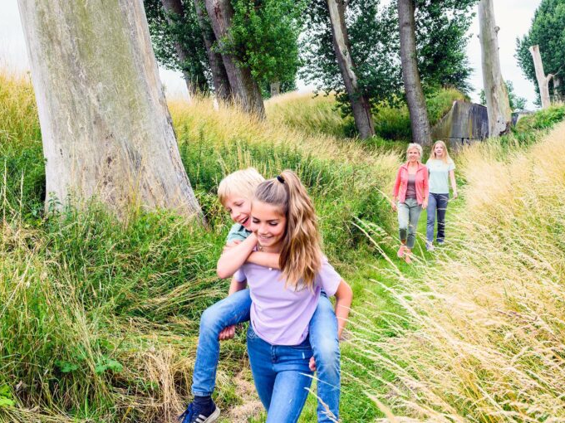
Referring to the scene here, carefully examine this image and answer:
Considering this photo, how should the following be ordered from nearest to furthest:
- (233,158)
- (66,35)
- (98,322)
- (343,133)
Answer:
(98,322), (66,35), (233,158), (343,133)

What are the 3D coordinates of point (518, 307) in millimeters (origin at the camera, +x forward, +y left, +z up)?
(2757, -1470, -599)

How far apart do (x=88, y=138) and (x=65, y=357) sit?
2438mm

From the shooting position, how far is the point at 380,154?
1223 cm

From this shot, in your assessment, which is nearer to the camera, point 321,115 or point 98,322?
point 98,322

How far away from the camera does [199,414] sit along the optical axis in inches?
94.9

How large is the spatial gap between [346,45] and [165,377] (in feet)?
45.2

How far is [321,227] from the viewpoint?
621 cm

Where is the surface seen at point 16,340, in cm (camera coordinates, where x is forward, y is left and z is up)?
(269, 160, -78)

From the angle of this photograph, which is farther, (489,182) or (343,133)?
(343,133)

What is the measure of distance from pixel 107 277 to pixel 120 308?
319mm

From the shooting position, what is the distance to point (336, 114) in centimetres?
1743

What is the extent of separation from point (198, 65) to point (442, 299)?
40.7ft

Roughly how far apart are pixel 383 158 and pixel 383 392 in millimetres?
9257

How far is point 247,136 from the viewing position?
888 centimetres

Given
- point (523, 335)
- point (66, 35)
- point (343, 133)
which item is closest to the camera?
point (523, 335)

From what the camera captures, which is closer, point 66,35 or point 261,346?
point 261,346

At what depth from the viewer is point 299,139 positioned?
10457 mm

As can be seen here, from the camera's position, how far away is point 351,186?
25.8 feet

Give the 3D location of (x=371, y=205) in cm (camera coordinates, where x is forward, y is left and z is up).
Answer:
(762, -154, 11)

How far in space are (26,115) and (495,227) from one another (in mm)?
5947

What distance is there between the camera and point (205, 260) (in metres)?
4.40

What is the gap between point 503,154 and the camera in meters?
11.4
